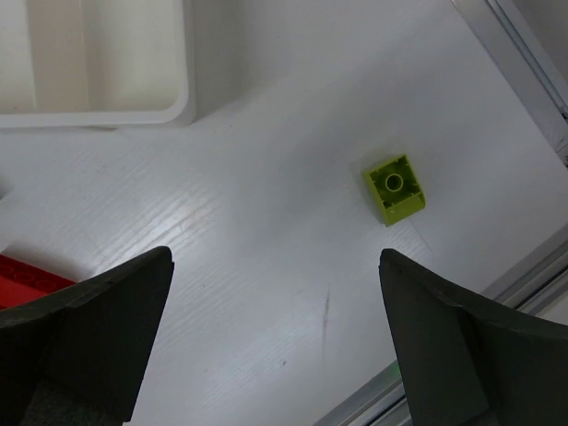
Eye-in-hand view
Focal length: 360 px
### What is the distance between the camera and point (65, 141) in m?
0.268

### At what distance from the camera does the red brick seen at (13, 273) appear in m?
0.259

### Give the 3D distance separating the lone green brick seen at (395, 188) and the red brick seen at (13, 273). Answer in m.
0.282

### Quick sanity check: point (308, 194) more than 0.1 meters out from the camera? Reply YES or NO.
YES

